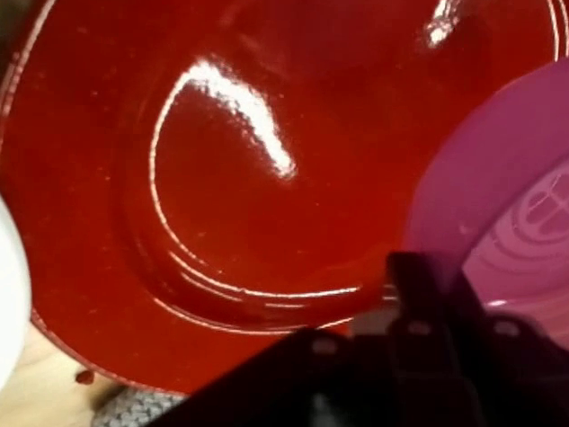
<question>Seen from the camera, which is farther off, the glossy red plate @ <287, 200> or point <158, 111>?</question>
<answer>the glossy red plate @ <287, 200></answer>
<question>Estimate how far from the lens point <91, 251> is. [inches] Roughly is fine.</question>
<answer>8 in</answer>
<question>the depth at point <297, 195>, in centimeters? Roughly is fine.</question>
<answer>25 cm</answer>
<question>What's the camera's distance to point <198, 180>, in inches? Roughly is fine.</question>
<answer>9 in</answer>
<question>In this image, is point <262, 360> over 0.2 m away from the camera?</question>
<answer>no</answer>
